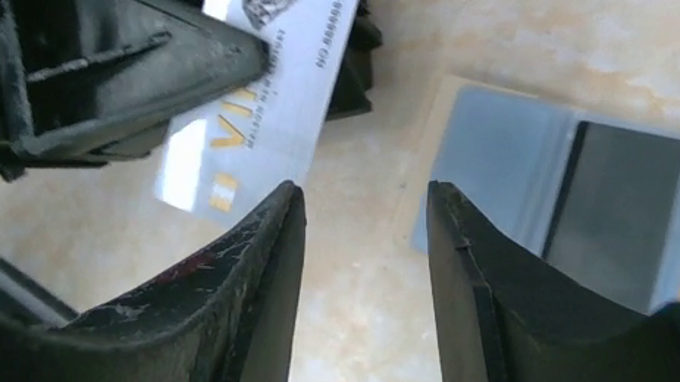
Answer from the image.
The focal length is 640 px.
**Question:** Would you need to slide right to line up with the pale card printed VIP seen at 240,146? Write 1 for yes and 0 for no.
**Answer:** 0

